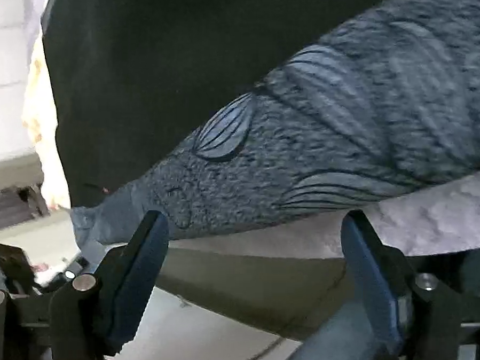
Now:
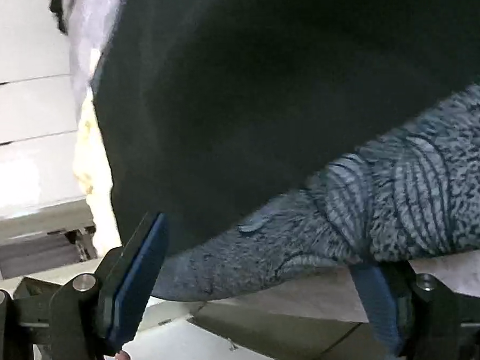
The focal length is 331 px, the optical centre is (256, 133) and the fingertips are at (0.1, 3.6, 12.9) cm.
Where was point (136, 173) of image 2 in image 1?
[80, 104]
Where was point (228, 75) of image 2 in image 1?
out of view
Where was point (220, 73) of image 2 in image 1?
out of view
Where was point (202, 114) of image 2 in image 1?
[152, 14]
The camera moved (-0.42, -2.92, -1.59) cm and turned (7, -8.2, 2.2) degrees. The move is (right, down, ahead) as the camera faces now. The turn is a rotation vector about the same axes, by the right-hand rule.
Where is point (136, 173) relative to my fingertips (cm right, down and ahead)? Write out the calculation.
Match in image 1: (80, 104)
Lens distortion: too large to triangulate
Depth by eye: about 32.1 cm
Right of the camera: about -12.3 cm
Down from the camera: about 4.2 cm
Offset = (right, down, depth) - fingertips = (-12.3, 4.2, 32.1) - (0.1, 3.6, 12.9) = (-12.4, 0.6, 19.2) cm
Between the fingers? no
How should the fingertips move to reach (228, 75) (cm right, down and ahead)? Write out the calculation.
Match in image 1: out of view, so can't triangulate
Depth by eye: about 15.6 cm
Right of the camera = (x - centre x) * depth / focal length = (228 - 256) * 15.6 / 331 = -1.3 cm
Down from the camera = (y - centre y) * depth / focal length = (75 - 133) * 15.6 / 331 = -2.7 cm
Offset = (right, down, depth) - fingertips = (-1.3, -2.7, 15.6) - (0.1, 3.6, 12.9) = (-1.4, -6.3, 2.7) cm
Between the fingers? no
